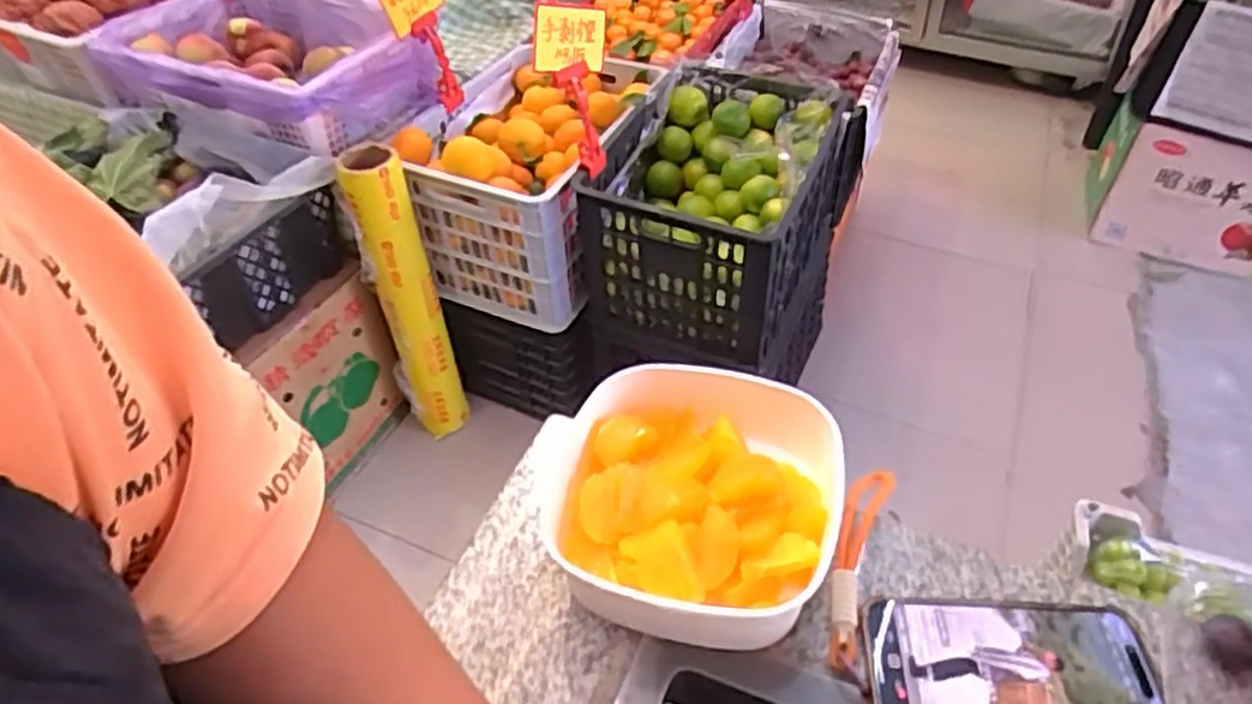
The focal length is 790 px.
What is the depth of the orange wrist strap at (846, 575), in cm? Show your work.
Edges: (873, 472), (837, 673)
Real span ≈ 12.6 cm
Span in the image = √((873 - 837)² + (673 - 472)²) = 204 px
Depth = focal length · real span / span in the image = 790 · 12.6 / 204 = 48.8 cm
